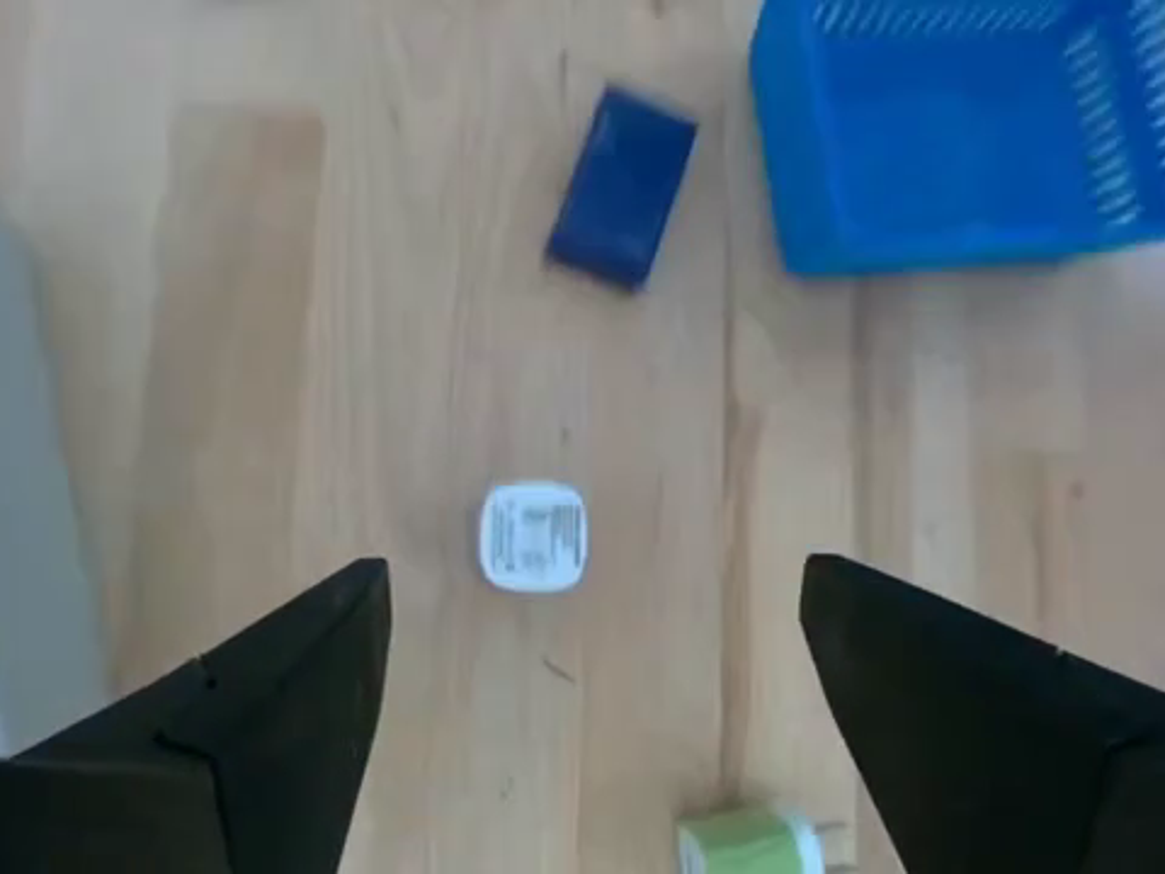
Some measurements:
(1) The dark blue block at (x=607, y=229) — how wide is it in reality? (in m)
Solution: Around 0.033 meters across.
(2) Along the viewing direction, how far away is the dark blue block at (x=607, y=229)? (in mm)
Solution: 254 millimeters, roughly.
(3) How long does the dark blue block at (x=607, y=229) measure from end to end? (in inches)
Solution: Roughly 2.4 inches at its longest.
